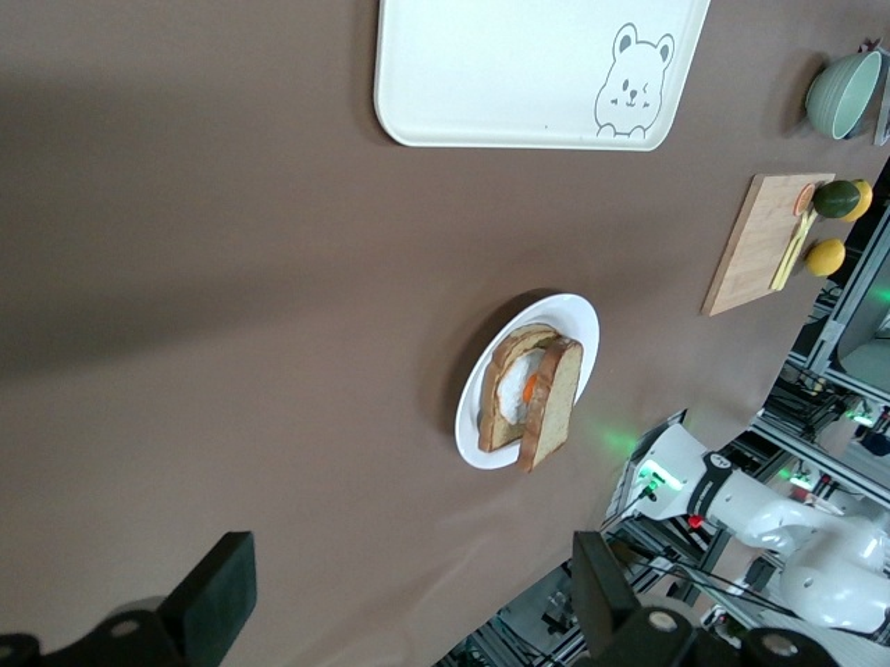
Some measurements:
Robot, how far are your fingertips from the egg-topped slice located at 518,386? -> 42.3 centimeters
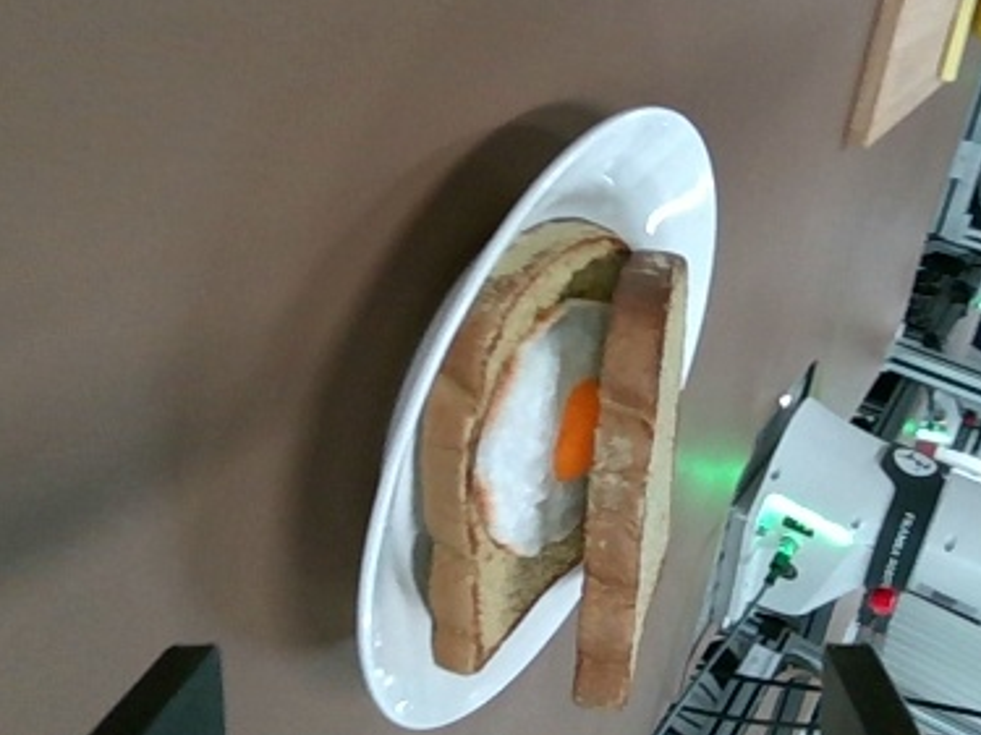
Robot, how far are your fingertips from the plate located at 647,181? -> 22.3 centimeters
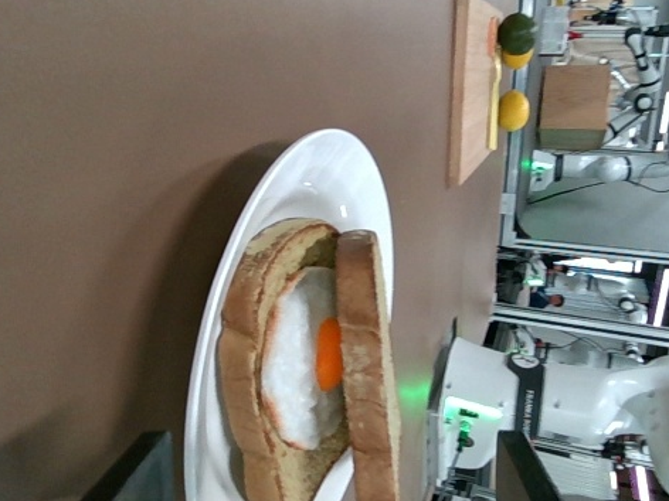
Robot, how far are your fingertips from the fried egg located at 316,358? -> 9.6 centimeters
